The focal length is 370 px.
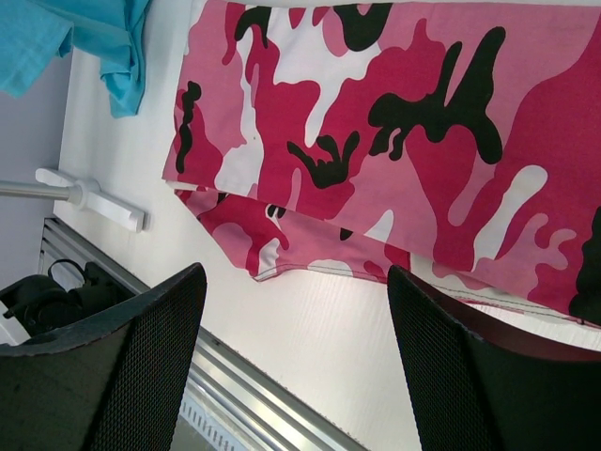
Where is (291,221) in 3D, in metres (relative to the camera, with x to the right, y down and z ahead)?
(-0.011, -0.004, 0.382)

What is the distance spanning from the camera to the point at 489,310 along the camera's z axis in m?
0.293

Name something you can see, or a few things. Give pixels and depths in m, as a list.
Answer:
- trousers (310,246): 0.370 m

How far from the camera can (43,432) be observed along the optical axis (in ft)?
0.197

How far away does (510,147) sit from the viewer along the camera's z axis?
0.258m

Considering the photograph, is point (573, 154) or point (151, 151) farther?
point (151, 151)

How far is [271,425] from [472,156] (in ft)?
1.208

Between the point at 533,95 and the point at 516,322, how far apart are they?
168 mm

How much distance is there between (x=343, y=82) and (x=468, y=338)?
0.969ft

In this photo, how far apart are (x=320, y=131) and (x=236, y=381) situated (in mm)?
326

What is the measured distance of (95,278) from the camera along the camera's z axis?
649 mm

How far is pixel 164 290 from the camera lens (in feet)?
0.357

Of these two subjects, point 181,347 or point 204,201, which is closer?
point 181,347

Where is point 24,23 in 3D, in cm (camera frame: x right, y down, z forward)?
(-32.9, -24.0, 43.4)

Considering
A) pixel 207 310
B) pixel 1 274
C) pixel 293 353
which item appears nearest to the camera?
pixel 293 353

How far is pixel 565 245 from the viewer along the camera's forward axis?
0.246 m

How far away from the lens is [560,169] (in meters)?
0.243

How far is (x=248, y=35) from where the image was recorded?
405 mm
